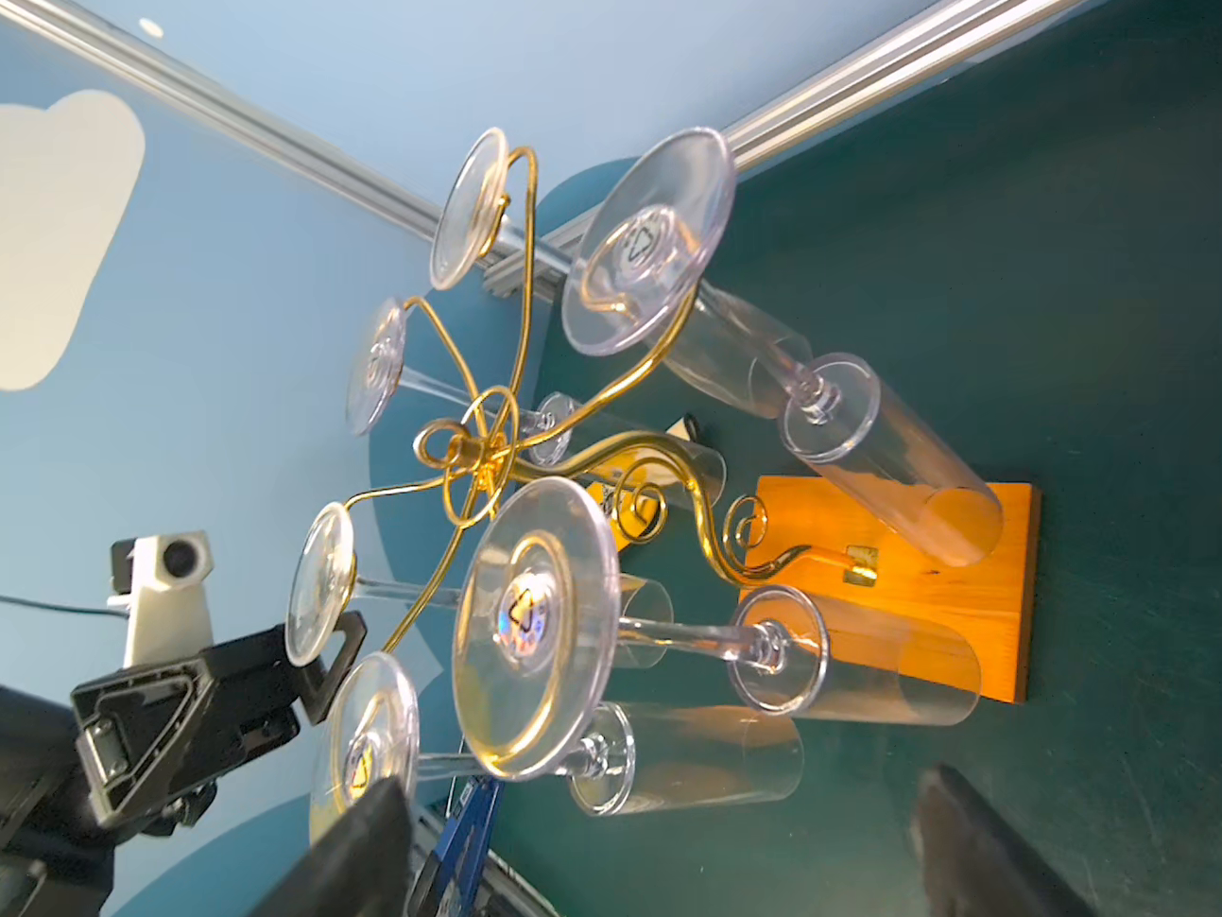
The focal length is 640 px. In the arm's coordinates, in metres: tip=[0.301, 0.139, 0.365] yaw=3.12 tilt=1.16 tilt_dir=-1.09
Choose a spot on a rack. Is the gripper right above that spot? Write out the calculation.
Rack: at (482, 452)
Spot straight below the gripper: (1193, 803)
Offset right in the image ≈ -0.140 m
Offset up in the image ≈ 0.118 m
Image right, in the arm's axes = (cos(yaw), sin(yaw)) = (cos(3.12), sin(3.12)) = (-1.000, 0.022)
Image up, in the arm's axes = (-sin(yaw), cos(yaw)) = (-0.022, -1.000)
Move = offset right × image right + offset up × image up = -0.140 × (-1.000, 0.022) + 0.118 × (-0.022, -1.000) = (0.137, -0.121) m
Goal = tip + move = (0.301, 0.139) + (0.137, -0.121) = (0.438, 0.018) m
Length of the move = √(0.137² + (-0.121)²) = 0.183 m
Lined up (within 0.02 m)? 0.183 ≥ 0.02, so no
